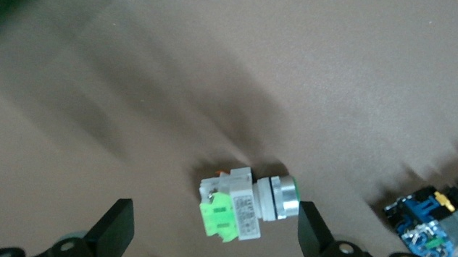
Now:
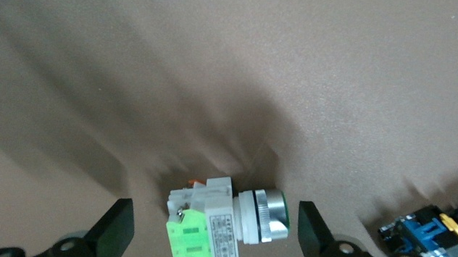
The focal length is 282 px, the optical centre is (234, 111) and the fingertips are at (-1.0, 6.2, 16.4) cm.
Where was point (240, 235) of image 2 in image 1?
[260, 213]
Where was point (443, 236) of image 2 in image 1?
[437, 210]
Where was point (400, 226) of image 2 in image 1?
[401, 205]
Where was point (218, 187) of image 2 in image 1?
[240, 175]
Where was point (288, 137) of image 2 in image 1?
[296, 131]
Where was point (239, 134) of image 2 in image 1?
[254, 131]
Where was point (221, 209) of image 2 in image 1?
[243, 191]
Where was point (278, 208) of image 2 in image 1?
[290, 190]
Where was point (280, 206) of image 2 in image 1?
[292, 189]
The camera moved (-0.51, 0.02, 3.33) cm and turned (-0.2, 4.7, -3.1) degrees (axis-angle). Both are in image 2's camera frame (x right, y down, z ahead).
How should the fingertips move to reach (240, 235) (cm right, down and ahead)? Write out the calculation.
In image 1: (260, 213)
Lens distortion: small
Corrected for the turn = (260, 213) rotated by (0.2, -4.7, 3.1) degrees = (231, 212)
Parallax in y = 212 - 235 = -23 px
Pixels from centre = 212 - 111 = 101 px
Depth = (focal length * move down - pixels from centre * move ahead) / parallax = (282 * 0.02 - 101 * 3.33) / (-23) = (5.64 - 336.33) / (-23) = -330.69 / (-23) = 14.4 cm
Right of the camera = (x - centre x) * depth / focal length = (240 - 234) * 14.4 / 282 = 0.3 cm
Down from the camera = (y - centre y) * depth / focal length = (235 - 111) * 14.4 / 282 = 6.3 cm
Offset = (right, down, depth) - fingertips = (0.3, 6.3, 14.4) - (-1.0, 6.2, 16.4) = (1.3, 0.1, -2.0) cm
Between the fingers? yes
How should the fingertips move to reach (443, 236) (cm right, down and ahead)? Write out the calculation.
In image 1: (437, 210)
Lens distortion: small
Corrected for the turn = (437, 210) rotated by (0.2, -4.7, 3.1) degrees = (398, 213)
Parallax in x = 398 - 443 = -45 px
Pixels from centre = 398 - 234 = 164 px
Depth = (focal length * move right - pixels from centre * move ahead) / parallax = (282 * (-0.51) - 164 * 3.33) / (-45) = (-143.82 - 546.12) / (-45) = -689.94 / (-45) = 15.3 cm
Right of the camera: about 11.5 cm
Down from the camera: about 6.9 cm
Offset = (right, down, depth) - fingertips = (11.5, 6.9, 15.3) - (-1.0, 6.2, 16.4) = (12.5, 0.7, -1.1) cm
Between the fingers? no
